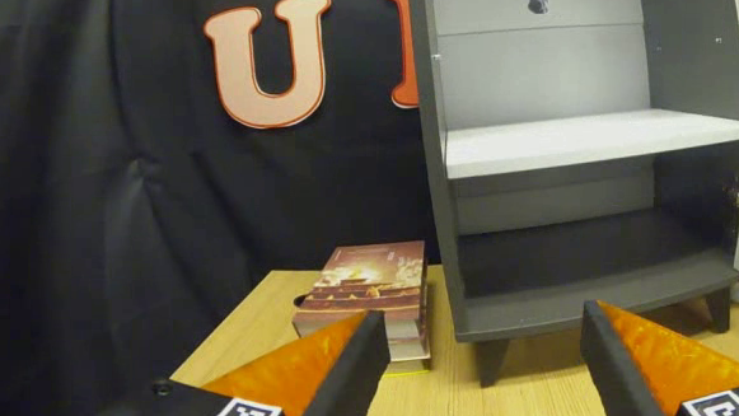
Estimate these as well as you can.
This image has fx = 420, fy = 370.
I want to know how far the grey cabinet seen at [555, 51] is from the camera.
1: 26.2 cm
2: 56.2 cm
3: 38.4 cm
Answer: 2
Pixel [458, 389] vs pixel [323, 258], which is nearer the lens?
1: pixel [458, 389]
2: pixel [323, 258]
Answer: 1
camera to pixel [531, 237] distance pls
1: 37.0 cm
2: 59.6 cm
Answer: 2
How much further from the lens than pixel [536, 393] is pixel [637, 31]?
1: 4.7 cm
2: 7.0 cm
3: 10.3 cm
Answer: 2
